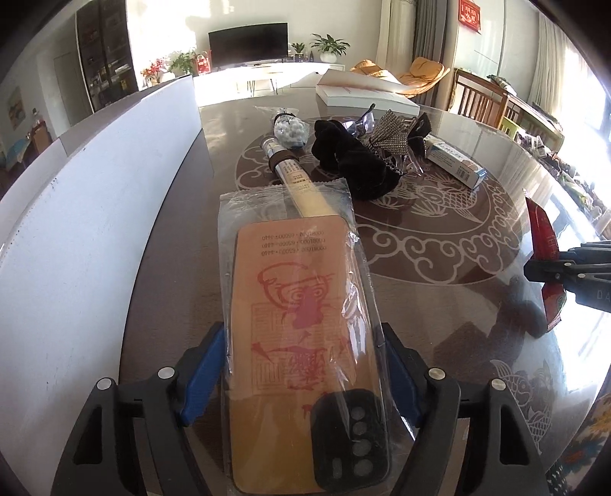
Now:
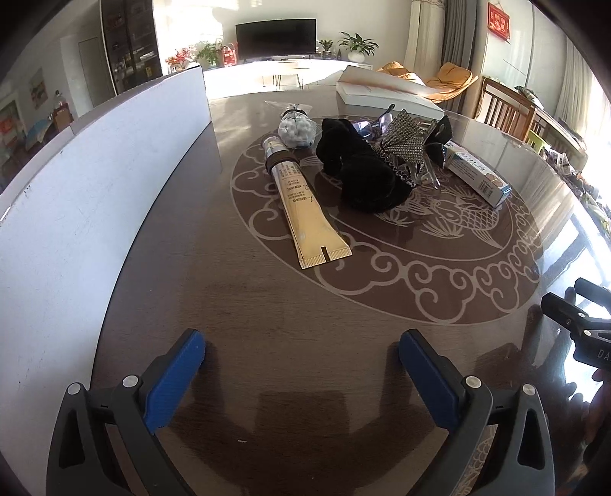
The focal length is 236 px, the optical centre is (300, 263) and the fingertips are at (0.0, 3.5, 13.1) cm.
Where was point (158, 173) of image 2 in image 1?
[163, 176]
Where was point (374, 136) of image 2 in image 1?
[359, 133]
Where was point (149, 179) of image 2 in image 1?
[156, 181]
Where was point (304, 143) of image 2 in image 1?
[299, 143]
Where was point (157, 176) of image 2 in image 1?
[163, 179]
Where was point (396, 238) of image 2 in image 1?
[391, 219]
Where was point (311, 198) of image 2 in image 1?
[315, 190]
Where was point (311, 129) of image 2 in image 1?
[304, 130]
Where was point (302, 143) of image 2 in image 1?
[296, 143]
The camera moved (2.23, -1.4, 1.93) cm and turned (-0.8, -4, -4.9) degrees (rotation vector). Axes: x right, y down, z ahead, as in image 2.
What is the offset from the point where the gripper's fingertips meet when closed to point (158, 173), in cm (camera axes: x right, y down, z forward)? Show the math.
Same point in image 1: (163, 176)
Lens distortion: too large to triangulate
Depth ≈ 19.3 cm
Right of the camera ≈ -14.3 cm
Down from the camera ≈ -9.1 cm
Offset = (right, down, depth) - fingertips = (-14.3, -9.1, 19.3) - (0.0, 3.5, 13.1) = (-14.3, -12.6, 6.2) cm
Between the fingers? no
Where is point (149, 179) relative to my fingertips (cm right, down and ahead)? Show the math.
Same point in image 1: (156, 181)
Lens distortion: too large to triangulate
Depth ≈ 17.7 cm
Right of the camera ≈ -14.2 cm
Down from the camera ≈ -7.9 cm
Offset = (right, down, depth) - fingertips = (-14.2, -7.9, 17.7) - (0.0, 3.5, 13.1) = (-14.2, -11.4, 4.6) cm
Between the fingers? no
